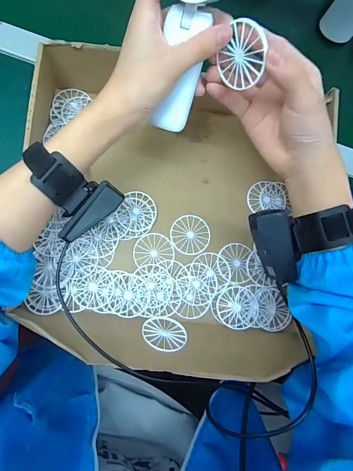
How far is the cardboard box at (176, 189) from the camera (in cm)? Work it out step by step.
Endpoints: (105, 45), (105, 364)
Real size ≈ 38.7 cm
Size in the image = 364 - 45 = 319 px
Focal length ≈ 310 px
Depth = focal length · real size / size in the image = 310 · 38.7 / 319 = 37.6 cm
